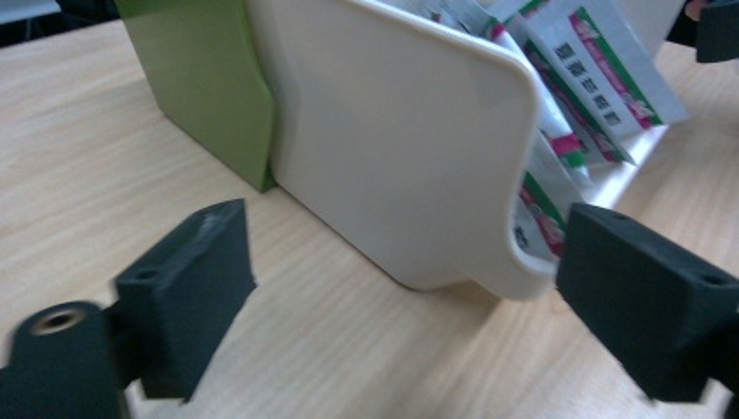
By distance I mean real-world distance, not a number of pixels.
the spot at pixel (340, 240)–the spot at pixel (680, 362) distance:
14.5 centimeters
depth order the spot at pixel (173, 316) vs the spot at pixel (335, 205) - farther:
The spot at pixel (335, 205)
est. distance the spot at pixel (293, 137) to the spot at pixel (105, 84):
22.6 centimeters
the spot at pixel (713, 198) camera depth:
21.6 centimeters
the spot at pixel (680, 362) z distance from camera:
6.0 centimeters
